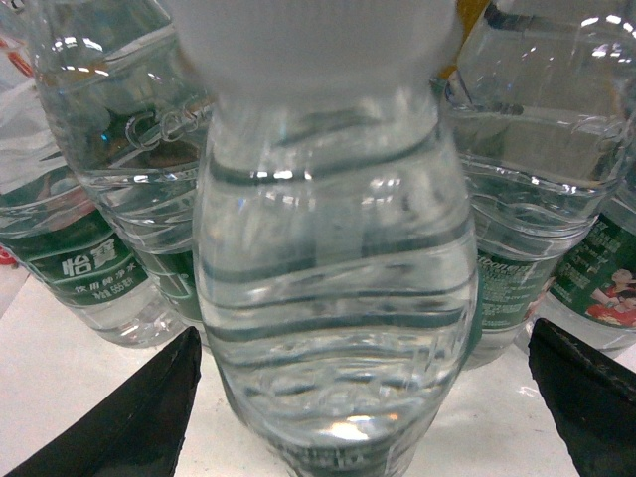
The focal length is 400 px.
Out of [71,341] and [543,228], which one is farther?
[71,341]

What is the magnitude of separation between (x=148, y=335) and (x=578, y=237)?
0.744ft

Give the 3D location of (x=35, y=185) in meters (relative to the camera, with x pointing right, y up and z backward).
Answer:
(-0.109, 0.024, -0.148)

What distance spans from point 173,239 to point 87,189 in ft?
0.113

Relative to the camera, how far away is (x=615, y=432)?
73 millimetres

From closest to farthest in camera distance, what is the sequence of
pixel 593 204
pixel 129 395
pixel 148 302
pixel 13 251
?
1. pixel 129 395
2. pixel 593 204
3. pixel 13 251
4. pixel 148 302

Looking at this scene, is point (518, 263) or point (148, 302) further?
point (148, 302)

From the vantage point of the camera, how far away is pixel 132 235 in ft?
0.485

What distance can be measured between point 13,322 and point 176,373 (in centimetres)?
25.9

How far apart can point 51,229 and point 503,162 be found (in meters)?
0.171

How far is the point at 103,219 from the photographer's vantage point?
6.68 inches

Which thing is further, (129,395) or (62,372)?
(62,372)

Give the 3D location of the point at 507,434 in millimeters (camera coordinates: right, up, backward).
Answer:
(96, -98, -207)

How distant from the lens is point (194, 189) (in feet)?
0.443

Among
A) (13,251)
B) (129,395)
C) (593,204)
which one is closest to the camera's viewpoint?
(129,395)

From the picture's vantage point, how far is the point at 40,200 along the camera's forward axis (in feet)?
0.498

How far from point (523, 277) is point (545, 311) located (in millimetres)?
63

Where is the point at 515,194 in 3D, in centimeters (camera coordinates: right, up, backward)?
(6.0, 1.7, -12.4)

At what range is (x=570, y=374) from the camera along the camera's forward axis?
0.273ft

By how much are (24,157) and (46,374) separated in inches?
6.47

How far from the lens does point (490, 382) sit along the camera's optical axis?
0.736ft

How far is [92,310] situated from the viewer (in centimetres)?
20.4

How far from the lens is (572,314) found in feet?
0.600
